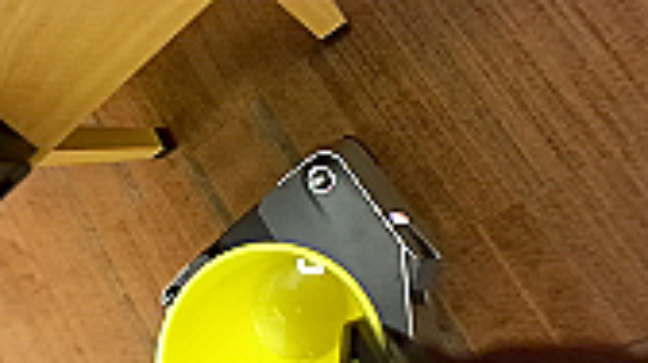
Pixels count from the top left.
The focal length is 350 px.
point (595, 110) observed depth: 0.732 meters
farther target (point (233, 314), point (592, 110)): Point (592, 110)
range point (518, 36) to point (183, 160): 1.019 meters
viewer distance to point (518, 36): 0.764 meters
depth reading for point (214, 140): 1.113 meters
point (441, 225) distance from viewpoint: 0.869 meters
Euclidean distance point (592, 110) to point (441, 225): 0.402 meters
